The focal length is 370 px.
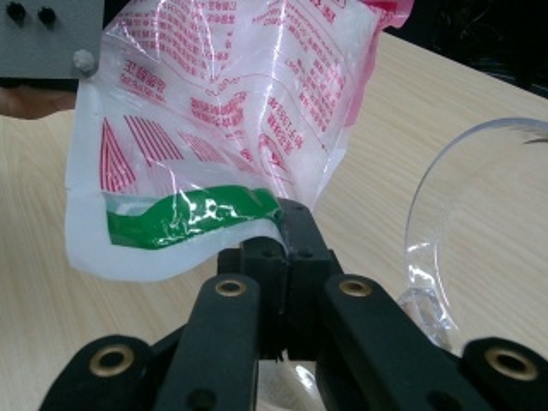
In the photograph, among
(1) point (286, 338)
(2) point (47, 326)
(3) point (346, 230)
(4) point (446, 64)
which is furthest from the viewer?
(4) point (446, 64)

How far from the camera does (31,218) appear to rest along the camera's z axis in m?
0.302

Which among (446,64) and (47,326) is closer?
(47,326)

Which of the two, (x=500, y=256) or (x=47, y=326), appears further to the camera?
(x=500, y=256)

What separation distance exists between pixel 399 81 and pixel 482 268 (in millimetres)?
276

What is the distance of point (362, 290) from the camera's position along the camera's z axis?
0.076 metres

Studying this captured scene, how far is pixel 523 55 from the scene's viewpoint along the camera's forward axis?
1.522 m

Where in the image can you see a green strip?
(192, 213)

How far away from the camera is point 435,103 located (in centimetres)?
44.8

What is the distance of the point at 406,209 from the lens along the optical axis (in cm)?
33.0

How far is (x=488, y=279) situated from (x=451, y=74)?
12.31 inches

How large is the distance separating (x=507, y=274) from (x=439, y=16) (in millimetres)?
1499

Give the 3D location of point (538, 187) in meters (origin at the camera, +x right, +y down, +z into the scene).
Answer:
(0.237, -0.016, 0.358)

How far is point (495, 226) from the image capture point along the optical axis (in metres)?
0.323

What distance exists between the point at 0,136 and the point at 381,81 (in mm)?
449

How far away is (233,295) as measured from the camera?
72mm

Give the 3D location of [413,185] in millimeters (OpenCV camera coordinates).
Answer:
(125, -18, 350)

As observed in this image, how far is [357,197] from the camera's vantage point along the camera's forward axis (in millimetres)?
336
